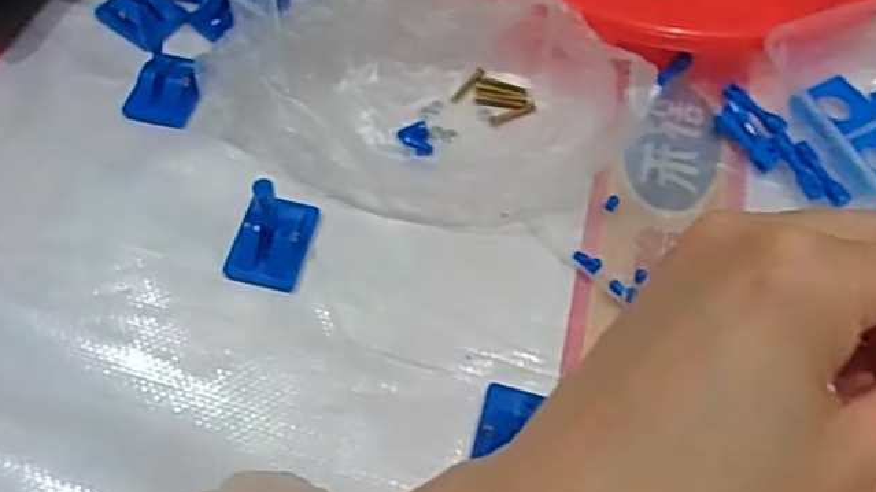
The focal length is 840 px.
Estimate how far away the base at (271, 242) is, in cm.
38.4
